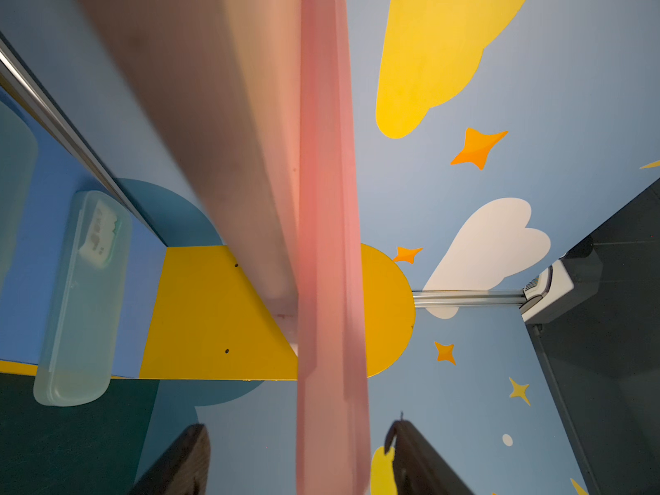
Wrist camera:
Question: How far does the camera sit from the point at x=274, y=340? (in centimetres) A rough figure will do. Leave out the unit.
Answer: 38

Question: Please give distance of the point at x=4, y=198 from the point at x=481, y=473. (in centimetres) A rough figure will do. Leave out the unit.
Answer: 86

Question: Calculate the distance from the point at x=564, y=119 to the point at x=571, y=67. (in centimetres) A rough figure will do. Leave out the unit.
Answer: 7

